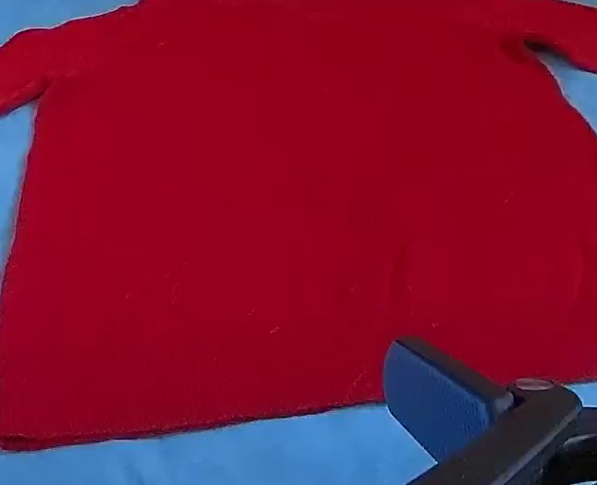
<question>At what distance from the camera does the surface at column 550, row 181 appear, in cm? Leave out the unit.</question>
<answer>37.8</answer>
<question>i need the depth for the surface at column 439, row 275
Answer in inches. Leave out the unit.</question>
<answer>12.9</answer>
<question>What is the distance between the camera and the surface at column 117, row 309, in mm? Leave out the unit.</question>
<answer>315</answer>
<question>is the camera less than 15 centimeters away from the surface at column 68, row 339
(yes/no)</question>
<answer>no</answer>
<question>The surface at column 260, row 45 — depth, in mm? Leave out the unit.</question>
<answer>504</answer>
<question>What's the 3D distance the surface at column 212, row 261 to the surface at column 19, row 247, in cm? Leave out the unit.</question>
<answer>10.8</answer>
